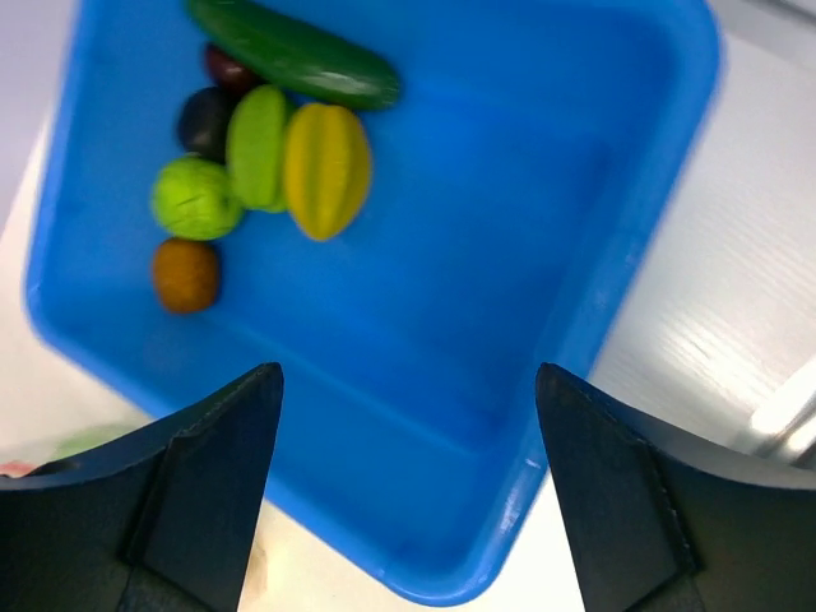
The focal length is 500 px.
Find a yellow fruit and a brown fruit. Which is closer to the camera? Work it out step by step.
Yellow fruit: pixel (327, 153), depth ≈ 34.8 cm
Brown fruit: pixel (185, 264), depth ≈ 41.3 cm
Comparison: 34.8 < 41.3
Closer to the camera: yellow fruit
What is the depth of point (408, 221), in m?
0.374
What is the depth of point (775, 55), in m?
0.281
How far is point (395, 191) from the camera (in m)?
0.376
